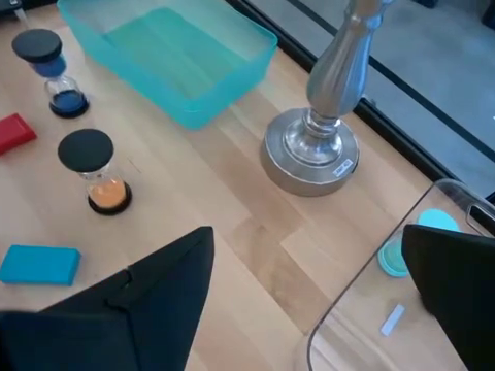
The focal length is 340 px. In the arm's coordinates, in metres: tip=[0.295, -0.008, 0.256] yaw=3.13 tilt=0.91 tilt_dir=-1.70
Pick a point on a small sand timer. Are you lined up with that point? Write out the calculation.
Small sand timer: pixel (36, 42)
Where the gripper would land, going straight down: (253, 339)
Offset right in the image ≈ -0.255 m
Offset up in the image ≈ 0.277 m
Image right, in the arm's axes = (cos(yaw), sin(yaw)) = (cos(3.13), sin(3.13)) = (-1.000, 0.012)
Image up, in the arm's axes = (-sin(yaw), cos(yaw)) = (-0.012, -1.000)
Move = offset right × image right + offset up × image up = -0.255 × (-1.000, 0.012) + 0.277 × (-0.012, -1.000) = (0.252, -0.280) m
Target = tip + move = (0.295, -0.008) + (0.252, -0.280) = (0.547, -0.288) m
Length of the move = √(0.252² + (-0.280)²) = 0.377 m
Lined up (within 0.02 m)? 0.377 ≥ 0.02, so no
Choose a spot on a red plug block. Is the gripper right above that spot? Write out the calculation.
Red plug block: pixel (8, 133)
Where the gripper would land, going straight down: (253, 339)
Offset right in the image ≈ -0.300 m
Offset up in the image ≈ 0.213 m
Image right, in the arm's axes = (cos(yaw), sin(yaw)) = (cos(3.13), sin(3.13)) = (-1.000, 0.012)
Image up, in the arm's axes = (-sin(yaw), cos(yaw)) = (-0.012, -1.000)
Move = offset right × image right + offset up × image up = -0.300 × (-1.000, 0.012) + 0.213 × (-0.012, -1.000) = (0.297, -0.217) m
Target = tip + move = (0.295, -0.008) + (0.297, -0.217) = (0.592, -0.225) m
Length of the move = √(0.297² + (-0.217)²) = 0.368 m
Lined up (within 0.02 m)? 0.368 ≥ 0.02, so no
